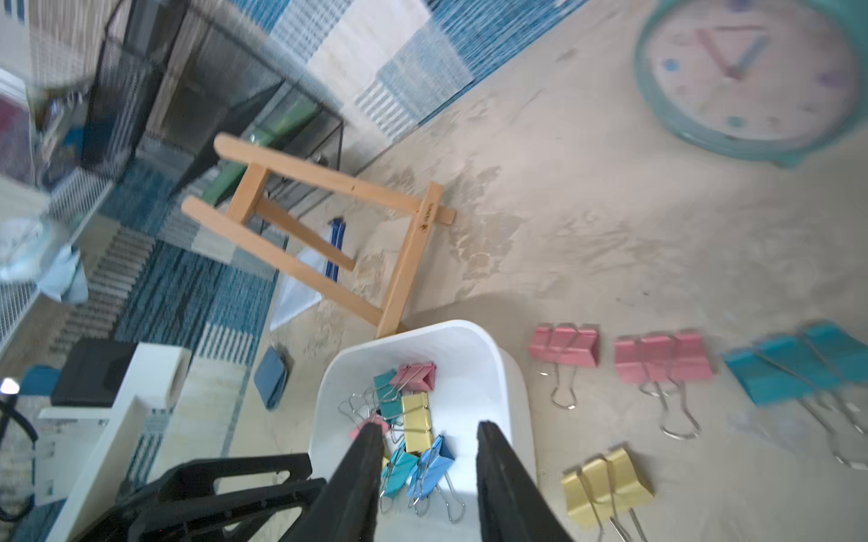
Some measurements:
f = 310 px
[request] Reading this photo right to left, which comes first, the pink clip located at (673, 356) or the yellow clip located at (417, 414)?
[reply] The pink clip
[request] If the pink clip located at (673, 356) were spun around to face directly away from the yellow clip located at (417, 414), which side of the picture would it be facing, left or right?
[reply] Right
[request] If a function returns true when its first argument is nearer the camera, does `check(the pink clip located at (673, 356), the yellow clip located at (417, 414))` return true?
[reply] Yes
